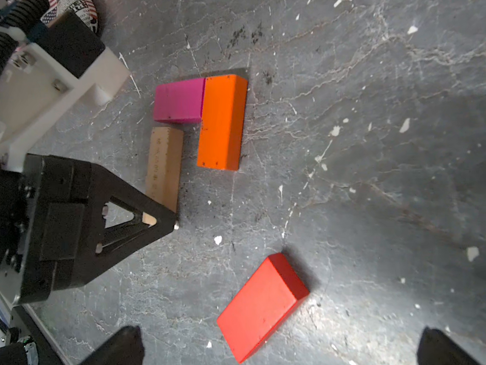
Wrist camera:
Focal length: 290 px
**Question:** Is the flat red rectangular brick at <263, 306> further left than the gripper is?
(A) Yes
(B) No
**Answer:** A

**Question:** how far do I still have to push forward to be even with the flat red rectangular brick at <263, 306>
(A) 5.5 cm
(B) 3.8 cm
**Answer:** A

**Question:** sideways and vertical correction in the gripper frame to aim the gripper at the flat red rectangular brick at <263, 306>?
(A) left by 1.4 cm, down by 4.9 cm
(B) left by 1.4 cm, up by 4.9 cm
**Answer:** A

